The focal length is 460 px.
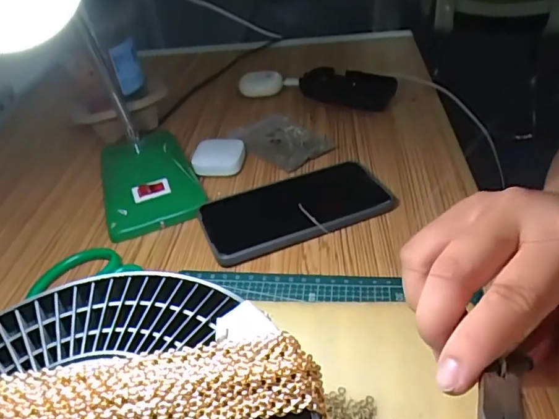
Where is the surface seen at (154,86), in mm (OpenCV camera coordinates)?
(-153, -151, 561)

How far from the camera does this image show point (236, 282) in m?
0.340

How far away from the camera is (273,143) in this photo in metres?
0.481

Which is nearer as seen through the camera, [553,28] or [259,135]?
[259,135]

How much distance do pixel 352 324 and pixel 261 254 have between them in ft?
0.353

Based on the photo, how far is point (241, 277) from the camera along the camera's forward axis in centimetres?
34.2

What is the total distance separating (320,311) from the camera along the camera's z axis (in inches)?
11.39

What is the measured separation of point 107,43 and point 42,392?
0.461 m

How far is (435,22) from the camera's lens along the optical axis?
94.5 cm

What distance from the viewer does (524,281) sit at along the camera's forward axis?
16.4 cm

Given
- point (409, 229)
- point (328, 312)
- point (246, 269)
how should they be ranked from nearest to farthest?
1. point (328, 312)
2. point (246, 269)
3. point (409, 229)

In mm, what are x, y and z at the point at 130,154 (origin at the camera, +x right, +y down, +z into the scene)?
(-155, -58, 478)

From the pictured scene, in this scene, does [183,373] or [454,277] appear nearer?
[183,373]

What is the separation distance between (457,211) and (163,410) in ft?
0.494

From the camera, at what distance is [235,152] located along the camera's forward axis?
46.3 centimetres

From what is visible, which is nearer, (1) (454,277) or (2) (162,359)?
(2) (162,359)

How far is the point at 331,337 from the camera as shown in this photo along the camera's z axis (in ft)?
0.891

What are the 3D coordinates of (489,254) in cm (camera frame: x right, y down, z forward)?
(8.2, 1.7, 17.9)

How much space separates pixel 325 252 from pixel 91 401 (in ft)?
0.827

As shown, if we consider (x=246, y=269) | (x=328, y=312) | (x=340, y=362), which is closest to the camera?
(x=340, y=362)

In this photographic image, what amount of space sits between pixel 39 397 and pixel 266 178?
13.94 inches

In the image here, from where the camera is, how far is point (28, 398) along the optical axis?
0.127 m

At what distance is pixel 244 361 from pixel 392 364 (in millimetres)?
148
